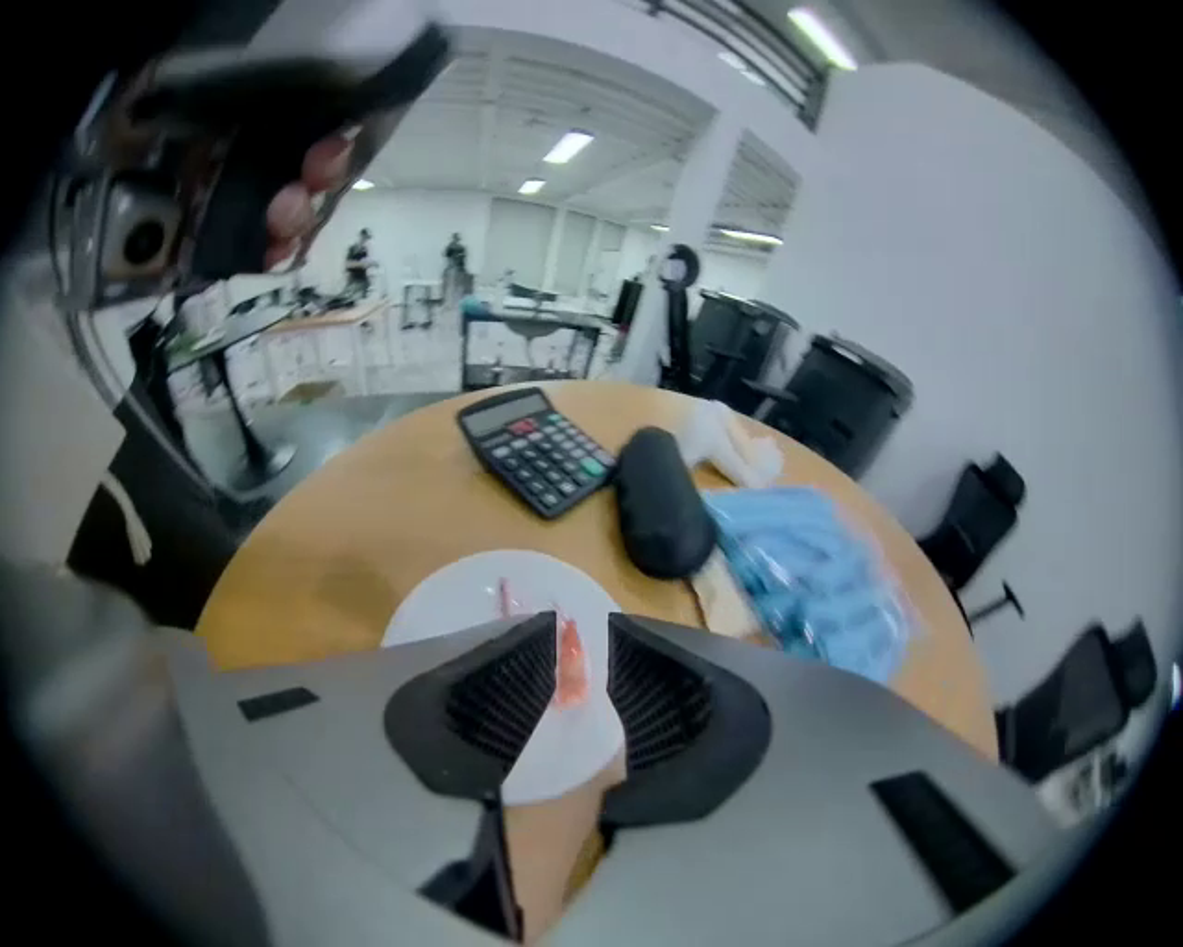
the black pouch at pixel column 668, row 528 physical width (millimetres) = 62
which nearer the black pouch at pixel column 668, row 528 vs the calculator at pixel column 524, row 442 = black pouch
